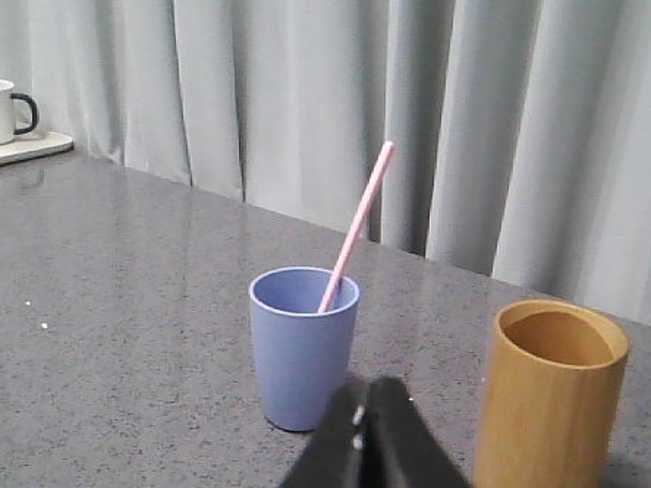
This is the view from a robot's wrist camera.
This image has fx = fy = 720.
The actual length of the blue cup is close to 12.0 cm.
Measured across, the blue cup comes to 6.7 cm.
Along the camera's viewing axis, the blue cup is 49.1 cm out.
